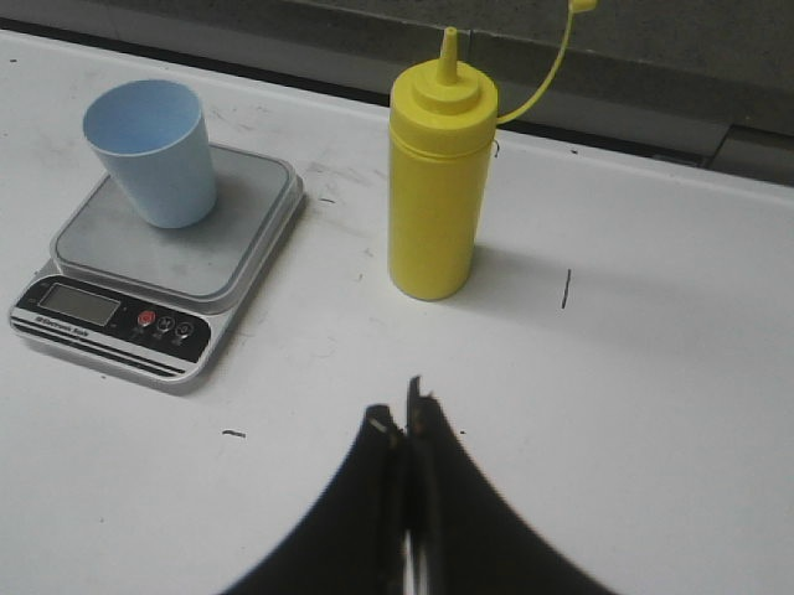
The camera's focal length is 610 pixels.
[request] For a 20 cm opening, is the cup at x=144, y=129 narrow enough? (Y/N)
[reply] Y
